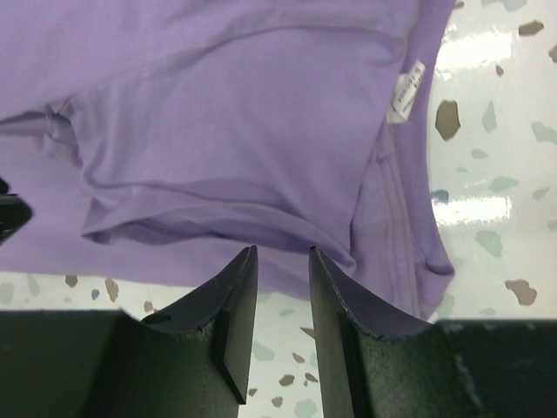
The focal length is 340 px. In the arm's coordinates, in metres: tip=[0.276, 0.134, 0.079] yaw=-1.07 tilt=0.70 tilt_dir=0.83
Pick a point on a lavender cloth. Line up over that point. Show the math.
Lavender cloth: at (210, 128)
Spot straight below the gripper: (308, 224)
Gap right in the picture ≈ -0.065 m
Gap up in the picture ≈ 0.056 m
Picture right, in the arm's axes = (cos(yaw), sin(yaw)) = (cos(-1.07), sin(-1.07)) = (0.480, -0.877)
Picture up, in the arm's axes = (-sin(yaw), cos(yaw)) = (0.877, 0.480)
Move = gap right × picture right + gap up × picture up = -0.065 × (0.480, -0.877) + 0.056 × (0.877, 0.480) = (0.018, 0.084) m
New position = tip + move = (0.276, 0.134) + (0.018, 0.084) = (0.294, 0.218) m
Length of the move = √(0.018² + 0.084²) = 0.086 m
Lined up before moving (within 0.02 m)? 0.086 ≥ 0.02, so no
